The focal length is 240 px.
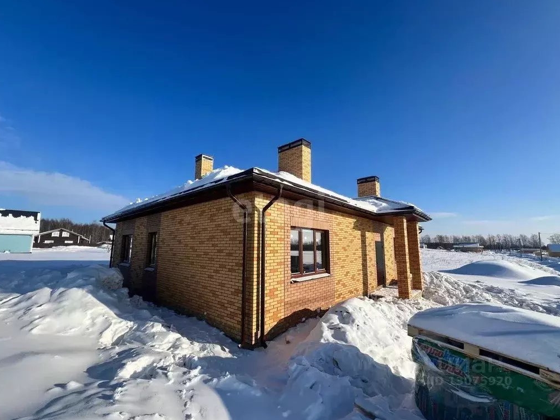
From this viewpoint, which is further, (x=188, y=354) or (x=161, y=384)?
(x=188, y=354)

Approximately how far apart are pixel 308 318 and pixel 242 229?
2730mm

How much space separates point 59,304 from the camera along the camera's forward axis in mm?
4660

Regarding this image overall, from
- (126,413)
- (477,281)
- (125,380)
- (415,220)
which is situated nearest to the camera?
(126,413)

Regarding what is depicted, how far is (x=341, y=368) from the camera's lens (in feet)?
11.6

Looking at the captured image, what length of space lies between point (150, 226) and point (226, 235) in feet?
14.0

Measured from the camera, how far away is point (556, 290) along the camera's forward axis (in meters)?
12.0

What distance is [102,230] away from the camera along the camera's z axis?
6874 cm

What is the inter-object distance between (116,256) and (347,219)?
33.0ft

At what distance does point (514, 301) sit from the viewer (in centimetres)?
941

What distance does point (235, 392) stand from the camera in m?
2.96

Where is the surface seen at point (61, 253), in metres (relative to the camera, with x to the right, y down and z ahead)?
(-24.96, 4.96, 27.08)

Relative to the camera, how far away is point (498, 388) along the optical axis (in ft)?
7.51

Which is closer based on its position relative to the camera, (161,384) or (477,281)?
(161,384)

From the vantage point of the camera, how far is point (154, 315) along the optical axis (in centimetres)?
572

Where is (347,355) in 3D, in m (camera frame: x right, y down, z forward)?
(1.04, 2.25, 3.66)

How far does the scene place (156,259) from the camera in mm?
7436

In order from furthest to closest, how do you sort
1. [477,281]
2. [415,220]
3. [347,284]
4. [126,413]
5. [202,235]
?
1. [477,281]
2. [415,220]
3. [347,284]
4. [202,235]
5. [126,413]

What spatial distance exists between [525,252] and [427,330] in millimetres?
70988

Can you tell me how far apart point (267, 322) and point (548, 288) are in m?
16.5

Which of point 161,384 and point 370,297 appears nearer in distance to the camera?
point 161,384

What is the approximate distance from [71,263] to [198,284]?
17.1m

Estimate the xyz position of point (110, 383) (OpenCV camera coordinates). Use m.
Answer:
(-1.89, 1.94, 2.65)
